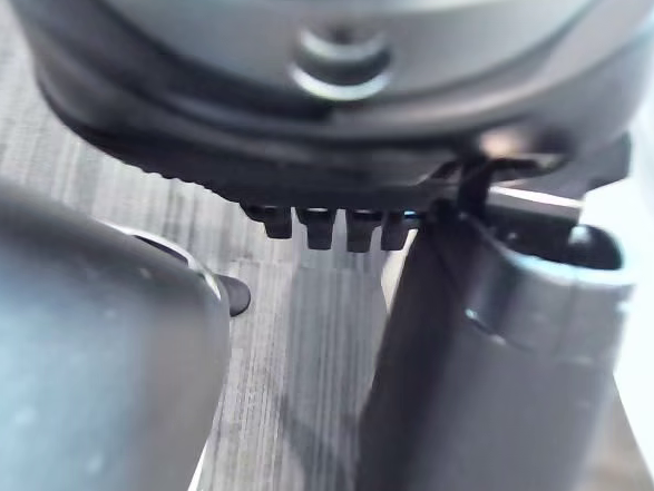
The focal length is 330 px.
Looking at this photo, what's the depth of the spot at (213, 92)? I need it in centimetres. 5 cm
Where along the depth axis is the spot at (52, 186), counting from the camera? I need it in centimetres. 55 cm
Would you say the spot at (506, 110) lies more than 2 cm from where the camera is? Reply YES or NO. YES
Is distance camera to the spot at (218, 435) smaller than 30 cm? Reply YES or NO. NO
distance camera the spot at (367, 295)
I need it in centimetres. 64 cm
